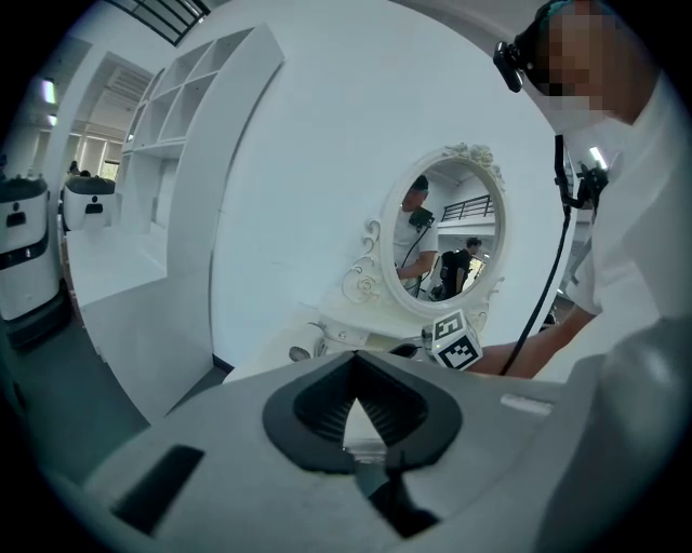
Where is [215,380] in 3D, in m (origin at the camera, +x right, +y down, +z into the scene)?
(-0.921, 0.730, 0.821)

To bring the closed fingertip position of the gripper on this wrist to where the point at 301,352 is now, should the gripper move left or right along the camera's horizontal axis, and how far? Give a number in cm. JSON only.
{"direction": "left", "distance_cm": 12.6}

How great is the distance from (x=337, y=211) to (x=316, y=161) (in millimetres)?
226

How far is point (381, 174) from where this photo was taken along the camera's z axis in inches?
21.47

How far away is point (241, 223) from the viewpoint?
65.6 cm

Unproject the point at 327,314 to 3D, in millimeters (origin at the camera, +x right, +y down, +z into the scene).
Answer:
(-72, 129, 519)

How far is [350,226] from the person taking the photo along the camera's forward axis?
0.602 m

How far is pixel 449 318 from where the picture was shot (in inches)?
10.33

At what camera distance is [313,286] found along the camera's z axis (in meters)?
0.675

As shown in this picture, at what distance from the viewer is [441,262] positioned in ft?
2.042

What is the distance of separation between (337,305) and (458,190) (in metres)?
0.671

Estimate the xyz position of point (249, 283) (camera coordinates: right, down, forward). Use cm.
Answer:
(-48.3, 4.0, 71.7)

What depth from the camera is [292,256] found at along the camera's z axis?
0.658 meters

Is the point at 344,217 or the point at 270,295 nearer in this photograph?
the point at 344,217

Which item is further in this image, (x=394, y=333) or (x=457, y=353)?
(x=394, y=333)

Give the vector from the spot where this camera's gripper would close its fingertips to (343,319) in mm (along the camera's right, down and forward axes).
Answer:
(-28, 90, 411)

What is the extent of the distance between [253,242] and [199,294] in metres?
0.436

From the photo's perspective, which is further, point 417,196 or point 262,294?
point 262,294

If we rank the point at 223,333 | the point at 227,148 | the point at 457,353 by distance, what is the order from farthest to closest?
the point at 223,333, the point at 227,148, the point at 457,353

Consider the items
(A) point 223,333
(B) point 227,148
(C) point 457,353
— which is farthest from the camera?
(A) point 223,333

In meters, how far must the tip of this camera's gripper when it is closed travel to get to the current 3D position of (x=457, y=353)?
0.198

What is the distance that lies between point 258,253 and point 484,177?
1012 millimetres

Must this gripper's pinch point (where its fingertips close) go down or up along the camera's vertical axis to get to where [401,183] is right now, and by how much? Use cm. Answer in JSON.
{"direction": "up", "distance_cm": 37.7}

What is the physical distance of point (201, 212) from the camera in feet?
1.809

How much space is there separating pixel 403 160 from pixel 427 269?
0.434 m

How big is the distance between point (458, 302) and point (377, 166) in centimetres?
63.8

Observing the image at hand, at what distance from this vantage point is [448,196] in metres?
0.559
